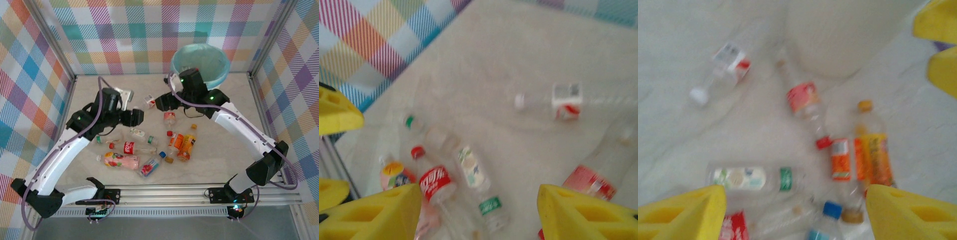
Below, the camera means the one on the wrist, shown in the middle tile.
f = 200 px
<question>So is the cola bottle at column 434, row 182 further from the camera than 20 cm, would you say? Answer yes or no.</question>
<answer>yes</answer>
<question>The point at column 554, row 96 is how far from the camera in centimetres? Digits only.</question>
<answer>35.7</answer>
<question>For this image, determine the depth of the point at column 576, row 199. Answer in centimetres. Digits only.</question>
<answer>7.3</answer>
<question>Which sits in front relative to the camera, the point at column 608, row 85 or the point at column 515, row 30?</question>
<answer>point at column 608, row 85</answer>
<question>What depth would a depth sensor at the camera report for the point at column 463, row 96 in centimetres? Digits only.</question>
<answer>50.6</answer>
